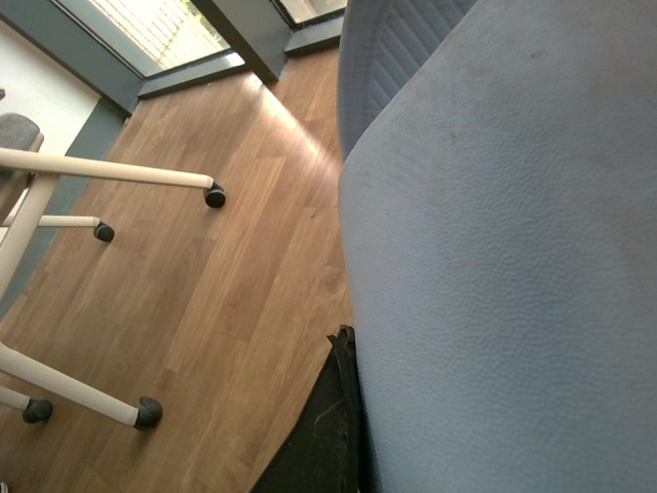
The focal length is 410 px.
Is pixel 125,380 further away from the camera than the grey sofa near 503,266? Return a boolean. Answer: True
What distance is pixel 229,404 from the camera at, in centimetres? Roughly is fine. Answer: 73 cm.
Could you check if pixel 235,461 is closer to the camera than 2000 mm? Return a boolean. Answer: True
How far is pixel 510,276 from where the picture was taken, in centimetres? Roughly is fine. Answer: 6 cm.
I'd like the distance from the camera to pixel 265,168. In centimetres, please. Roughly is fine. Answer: 104 cm.
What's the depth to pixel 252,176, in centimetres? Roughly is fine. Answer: 106 cm.
